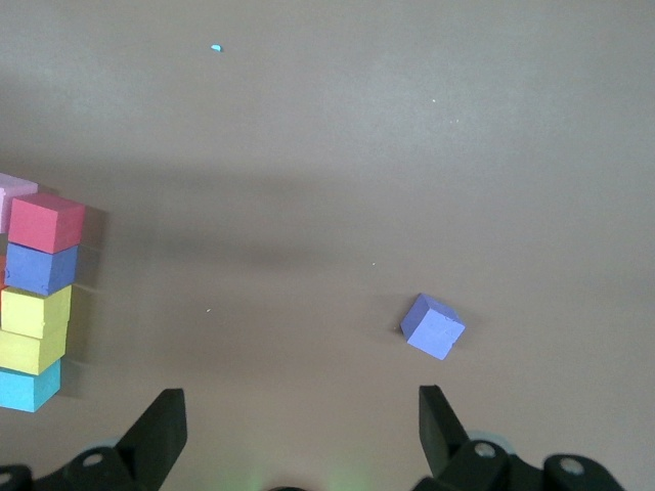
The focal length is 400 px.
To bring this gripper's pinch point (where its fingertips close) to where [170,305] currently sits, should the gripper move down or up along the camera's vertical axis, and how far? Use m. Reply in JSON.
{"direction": "down", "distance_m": 0.029}

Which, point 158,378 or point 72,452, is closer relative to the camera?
point 158,378

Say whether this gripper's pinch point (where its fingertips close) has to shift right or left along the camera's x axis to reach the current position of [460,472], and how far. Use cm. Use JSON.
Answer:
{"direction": "right", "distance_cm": 4.3}

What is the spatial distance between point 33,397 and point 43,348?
81 mm

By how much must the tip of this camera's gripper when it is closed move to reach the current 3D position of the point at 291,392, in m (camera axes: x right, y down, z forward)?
(-0.051, 0.173, 0.468)

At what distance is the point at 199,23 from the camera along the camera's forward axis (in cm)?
49.6

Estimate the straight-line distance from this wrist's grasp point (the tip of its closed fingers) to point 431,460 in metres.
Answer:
0.06

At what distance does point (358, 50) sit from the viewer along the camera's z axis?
49.9 centimetres

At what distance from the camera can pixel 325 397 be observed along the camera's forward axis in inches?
24.90

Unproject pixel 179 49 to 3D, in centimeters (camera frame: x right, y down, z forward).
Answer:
(-19.3, -25.4, 50.5)

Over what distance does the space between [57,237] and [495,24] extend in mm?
628

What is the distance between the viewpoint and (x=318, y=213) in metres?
0.56

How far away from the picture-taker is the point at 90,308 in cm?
60.5

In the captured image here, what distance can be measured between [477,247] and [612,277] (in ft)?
0.67

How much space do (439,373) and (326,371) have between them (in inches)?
6.92

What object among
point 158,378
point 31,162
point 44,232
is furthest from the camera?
point 158,378

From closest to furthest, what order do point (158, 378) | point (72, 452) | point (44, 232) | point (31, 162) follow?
point (44, 232), point (31, 162), point (158, 378), point (72, 452)

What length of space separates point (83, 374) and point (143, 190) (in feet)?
1.08

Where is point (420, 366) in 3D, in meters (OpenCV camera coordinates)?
(0.140, 0.186, 0.614)

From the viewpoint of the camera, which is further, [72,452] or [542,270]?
[72,452]

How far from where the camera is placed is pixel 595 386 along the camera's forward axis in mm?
615

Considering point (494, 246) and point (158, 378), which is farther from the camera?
point (158, 378)

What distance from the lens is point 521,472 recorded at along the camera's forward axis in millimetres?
102

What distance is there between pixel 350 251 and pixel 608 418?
500mm

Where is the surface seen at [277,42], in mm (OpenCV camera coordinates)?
(-66, -260, 499)

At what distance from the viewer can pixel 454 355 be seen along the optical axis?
0.61 meters

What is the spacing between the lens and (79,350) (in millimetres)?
625
